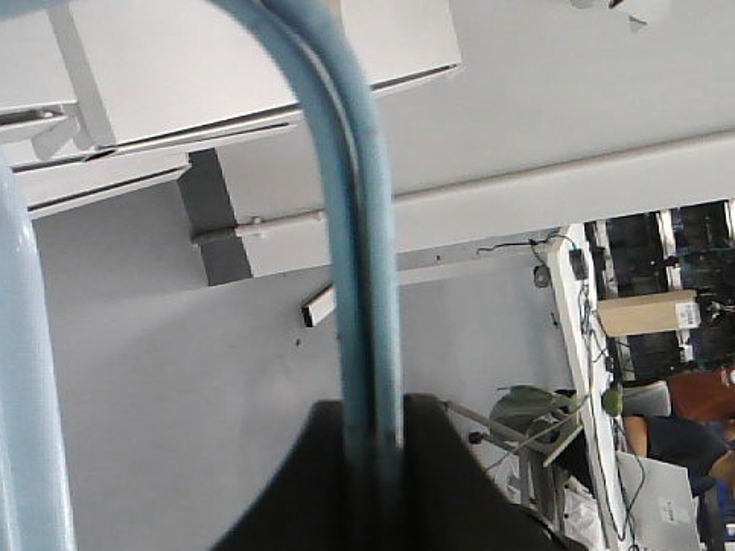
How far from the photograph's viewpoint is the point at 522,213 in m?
1.352

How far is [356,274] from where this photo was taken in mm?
93

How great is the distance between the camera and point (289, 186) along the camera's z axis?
147.8 centimetres

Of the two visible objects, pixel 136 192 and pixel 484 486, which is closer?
pixel 484 486

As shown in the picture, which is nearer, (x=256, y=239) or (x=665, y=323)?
(x=256, y=239)

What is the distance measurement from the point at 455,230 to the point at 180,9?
944 mm

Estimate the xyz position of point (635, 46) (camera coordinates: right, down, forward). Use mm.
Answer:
(429, -367, 1196)

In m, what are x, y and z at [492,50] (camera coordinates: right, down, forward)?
(0.211, -0.380, 1.263)

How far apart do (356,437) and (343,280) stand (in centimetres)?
2.0

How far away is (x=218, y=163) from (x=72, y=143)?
110.6 cm

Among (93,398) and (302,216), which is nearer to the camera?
(93,398)

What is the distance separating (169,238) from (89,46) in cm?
112.1

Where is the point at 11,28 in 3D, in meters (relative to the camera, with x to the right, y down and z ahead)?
(-0.178, -0.124, 0.378)

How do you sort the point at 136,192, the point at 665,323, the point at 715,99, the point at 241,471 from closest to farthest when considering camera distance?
the point at 715,99, the point at 136,192, the point at 241,471, the point at 665,323

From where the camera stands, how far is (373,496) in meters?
0.093

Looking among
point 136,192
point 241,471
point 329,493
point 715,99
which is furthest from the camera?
point 241,471

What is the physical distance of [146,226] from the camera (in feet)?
4.766

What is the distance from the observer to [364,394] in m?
0.095

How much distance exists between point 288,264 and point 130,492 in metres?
0.522

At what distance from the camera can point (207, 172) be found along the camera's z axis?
1520 millimetres

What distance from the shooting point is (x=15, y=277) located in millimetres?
242

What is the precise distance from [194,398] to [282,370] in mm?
351

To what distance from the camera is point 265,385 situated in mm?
1788
